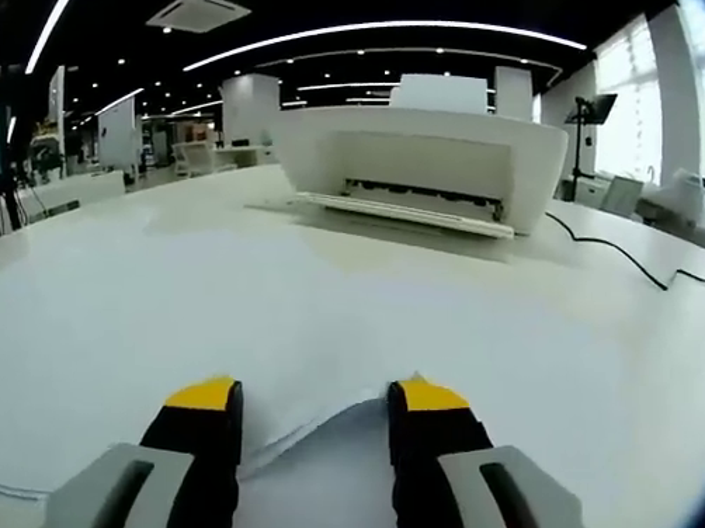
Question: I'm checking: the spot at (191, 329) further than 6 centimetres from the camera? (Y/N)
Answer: Y

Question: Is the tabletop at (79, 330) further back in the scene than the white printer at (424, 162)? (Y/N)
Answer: N

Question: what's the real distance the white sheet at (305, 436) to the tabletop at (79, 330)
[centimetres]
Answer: Looks like 16.0 centimetres.

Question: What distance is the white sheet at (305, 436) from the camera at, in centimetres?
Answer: I'd say 10.0 centimetres.

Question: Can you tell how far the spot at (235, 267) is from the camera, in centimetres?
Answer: 23.3 centimetres from the camera.

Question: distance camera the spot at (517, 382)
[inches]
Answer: Somewhere near 5.0 inches.

